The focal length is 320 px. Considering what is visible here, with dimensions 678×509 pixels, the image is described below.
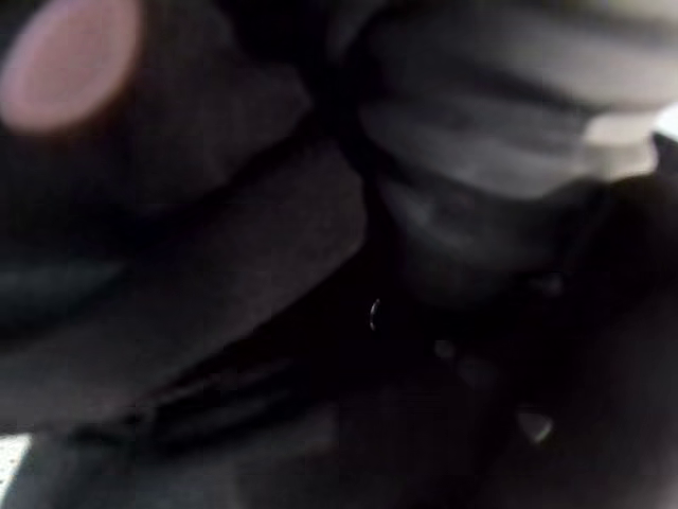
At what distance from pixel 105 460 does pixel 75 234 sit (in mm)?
52

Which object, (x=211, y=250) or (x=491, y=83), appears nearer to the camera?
(x=491, y=83)

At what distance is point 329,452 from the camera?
0.066 m

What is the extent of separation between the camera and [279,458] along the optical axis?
66 millimetres

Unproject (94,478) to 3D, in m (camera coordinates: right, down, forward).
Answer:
(-0.057, 0.049, 0.072)

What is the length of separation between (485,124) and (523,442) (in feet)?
0.189

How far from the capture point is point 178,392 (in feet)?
0.247

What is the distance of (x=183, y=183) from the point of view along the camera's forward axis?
0.076 meters

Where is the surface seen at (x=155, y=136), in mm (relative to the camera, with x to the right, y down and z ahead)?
(-43, -29, 73)

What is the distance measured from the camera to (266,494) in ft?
0.210

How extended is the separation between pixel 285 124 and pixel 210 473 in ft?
0.263

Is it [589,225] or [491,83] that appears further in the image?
[589,225]

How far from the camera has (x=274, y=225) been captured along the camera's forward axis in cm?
8.1

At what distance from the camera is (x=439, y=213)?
0.216 ft

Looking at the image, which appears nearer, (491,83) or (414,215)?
(491,83)

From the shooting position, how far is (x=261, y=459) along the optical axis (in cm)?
6.6

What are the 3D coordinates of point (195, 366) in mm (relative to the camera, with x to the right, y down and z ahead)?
(-35, 24, 75)

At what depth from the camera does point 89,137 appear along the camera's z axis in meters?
0.069

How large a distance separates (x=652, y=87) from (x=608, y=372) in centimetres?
6.2

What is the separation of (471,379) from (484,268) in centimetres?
2.5
